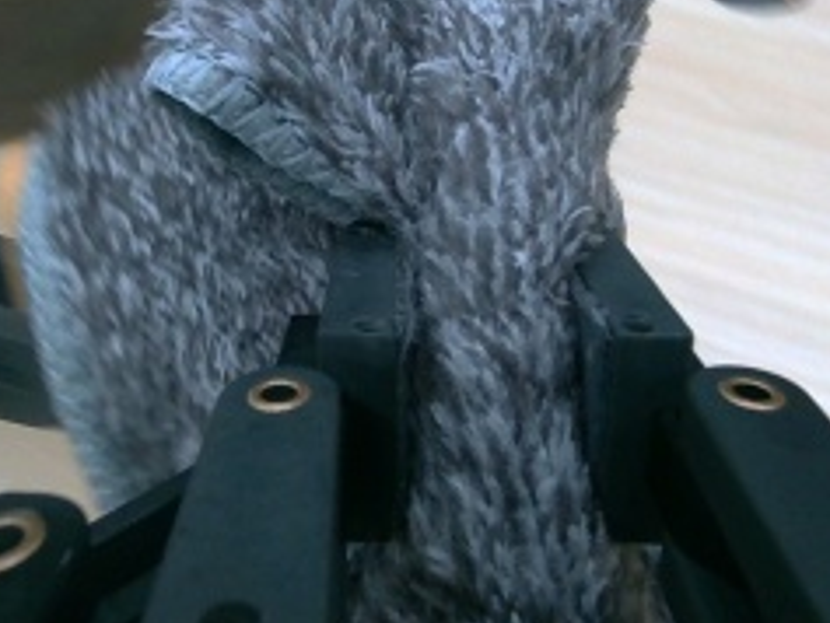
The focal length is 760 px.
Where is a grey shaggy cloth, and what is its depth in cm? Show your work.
Pixel: (383, 75)
Edges: (22, 231), (611, 231)
Size in pixels = 611 − 22 = 589 px
Physical size ≈ 7.2 cm
Distance from the camera = focal length × physical size / size in pixels = 760 × 7.2 / 589 = 9.3 cm
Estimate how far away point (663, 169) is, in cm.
28.8
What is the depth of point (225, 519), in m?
0.055
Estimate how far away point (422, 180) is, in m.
0.090
